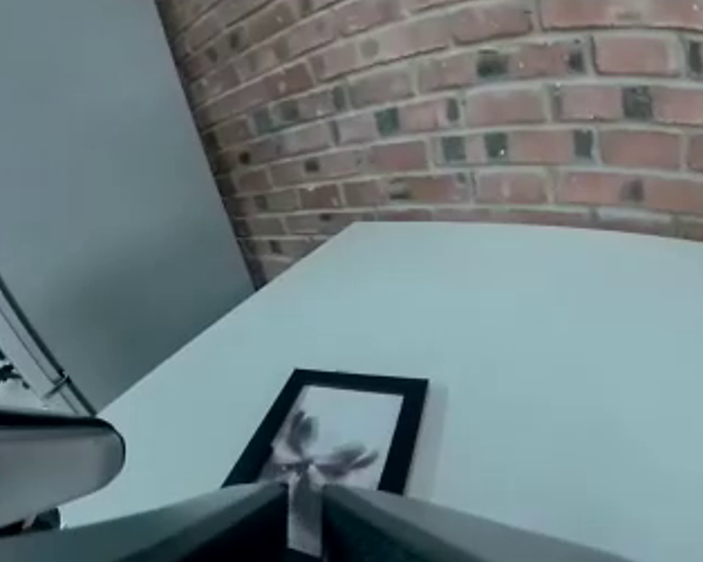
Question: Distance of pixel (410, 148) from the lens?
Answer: 0.542 m

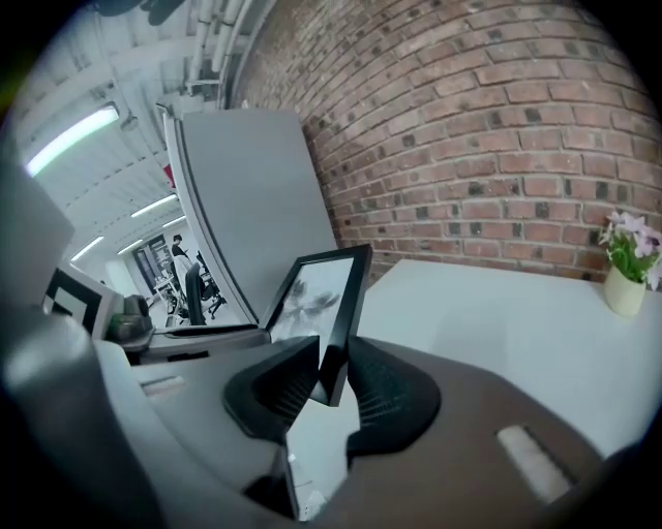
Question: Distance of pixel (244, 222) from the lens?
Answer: 0.484 m

